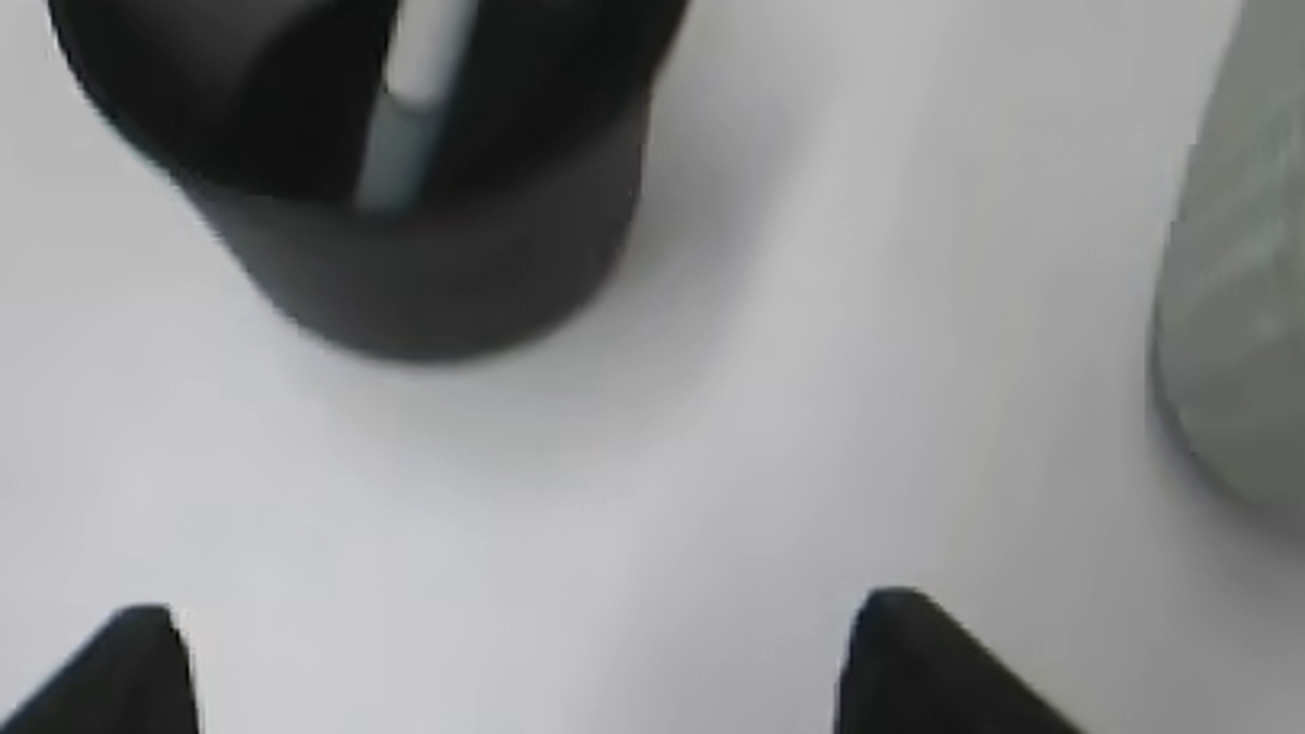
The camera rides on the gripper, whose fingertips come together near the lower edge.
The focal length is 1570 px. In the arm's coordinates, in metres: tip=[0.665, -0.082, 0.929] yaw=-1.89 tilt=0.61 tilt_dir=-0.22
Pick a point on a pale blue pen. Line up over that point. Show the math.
Pale blue pen: pixel (418, 84)
Going straight down, the gripper lands at: (561, 700)
Gap right in the image ≈ -0.019 m
Gap up in the image ≈ 0.089 m
Image right, in the arm's axes = (cos(yaw), sin(yaw)) = (cos(-1.89), sin(-1.89)) = (-0.314, -0.949)
Image up, in the arm's axes = (-sin(yaw), cos(yaw)) = (0.949, -0.314)
Move = gap right × image right + gap up × image up = -0.019 × (-0.314, -0.949) + 0.089 × (0.949, -0.314) = (0.090, -0.010) m
New position = tip + move = (0.665, -0.082) + (0.090, -0.010) = (0.755, -0.092) m
Distance to move = √(0.090² + (-0.010)²) = 0.091 m
Already lined up (within 0.02 m)? 0.091 ≥ 0.02, so no
